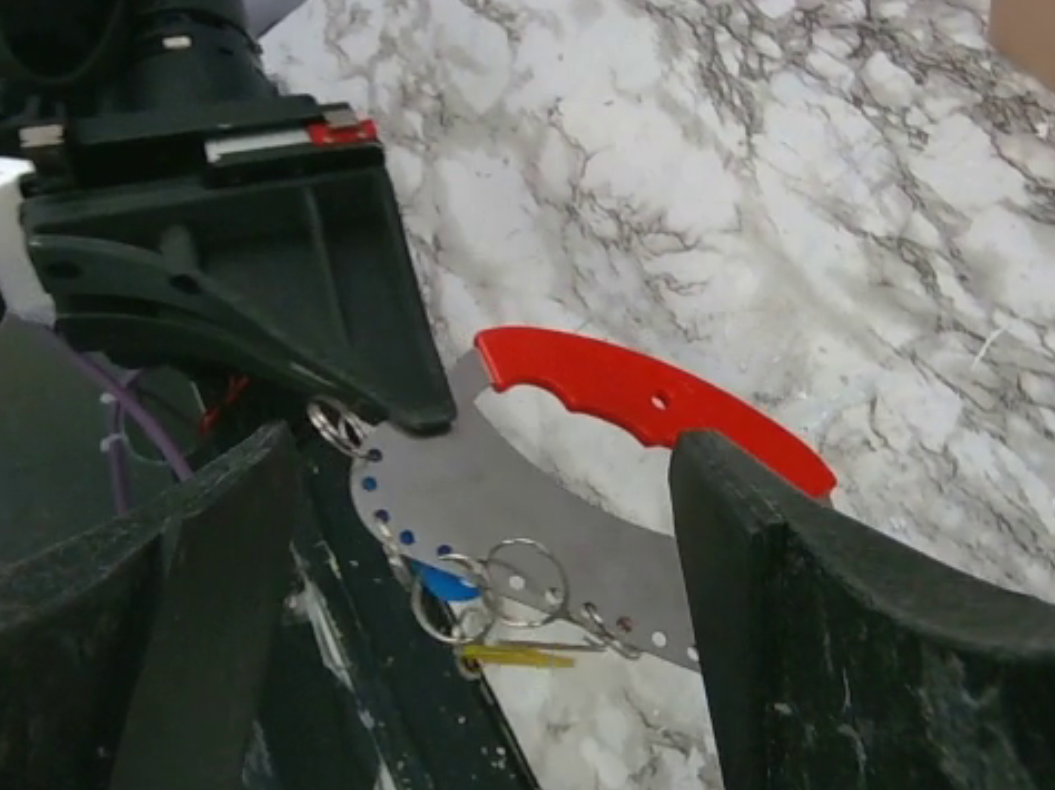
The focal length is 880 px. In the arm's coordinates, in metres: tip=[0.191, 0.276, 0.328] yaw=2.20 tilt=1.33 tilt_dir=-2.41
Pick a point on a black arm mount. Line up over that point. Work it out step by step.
Black arm mount: at (210, 223)
Going straight down, the gripper lands at: (635, 544)
Gap right in the picture ≈ -0.099 m
Gap up in the picture ≈ 0.086 m
Picture right, in the arm's axes = (cos(yaw), sin(yaw)) = (cos(2.20), sin(2.20)) = (-0.589, 0.808)
Picture up, in the arm's axes = (-sin(yaw), cos(yaw)) = (-0.808, -0.589)
Move = gap right * picture right + gap up * picture up = -0.099 * (-0.589, 0.808) + 0.086 * (-0.808, -0.589) = (-0.011, -0.131) m
New position = tip + move = (0.191, 0.276) + (-0.011, -0.131) = (0.180, 0.145) m
Length of the move = sqrt((-0.011)^2 + (-0.131)^2) = 0.131 m
Lined up before the move (within 0.02 m)? 0.131 >= 0.02, so no
